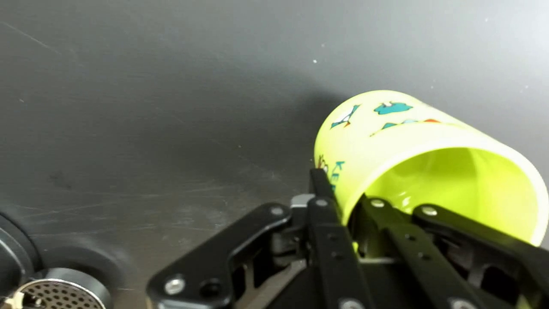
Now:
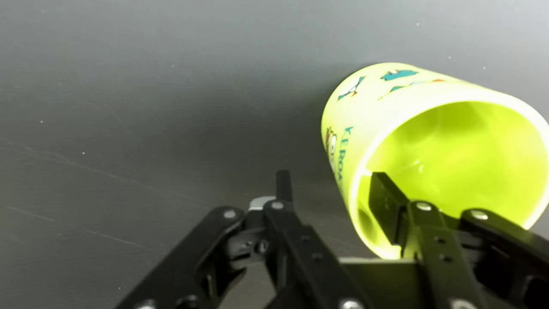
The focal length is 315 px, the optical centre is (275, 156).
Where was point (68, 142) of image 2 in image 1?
out of view
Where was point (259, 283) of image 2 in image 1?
[176, 125]
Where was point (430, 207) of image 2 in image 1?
on the gripper
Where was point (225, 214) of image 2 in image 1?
on the gripper
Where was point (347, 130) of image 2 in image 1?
moved
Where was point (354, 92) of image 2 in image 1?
moved
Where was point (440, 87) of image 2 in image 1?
moved
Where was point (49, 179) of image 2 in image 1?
out of view
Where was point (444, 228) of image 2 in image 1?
on the gripper
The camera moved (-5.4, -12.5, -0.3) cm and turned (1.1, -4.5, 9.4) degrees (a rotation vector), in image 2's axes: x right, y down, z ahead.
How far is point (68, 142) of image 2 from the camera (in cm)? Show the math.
Match in image 1: out of view, so can't triangulate
Estimated depth ≈ 22.8 cm
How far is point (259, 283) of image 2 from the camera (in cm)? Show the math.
Match in image 1: (176, 125)
Lens distortion: small
Without the rotation = (176, 125) rotated by (-1.1, 4.5, -9.4) degrees = (199, 146)
Disparity in y = 146 - 283 = -137 px
Pixels from centre = 146 - 156 = -10 px
Depth = (focal length × move down - pixels from centre × move ahead) / disparity = (315 × (-12.5) - (-10) × (-0.3)) / (-137) = (-3937.5 - 3) / (-137) = -3940.5 / (-137) = 28.8 cm
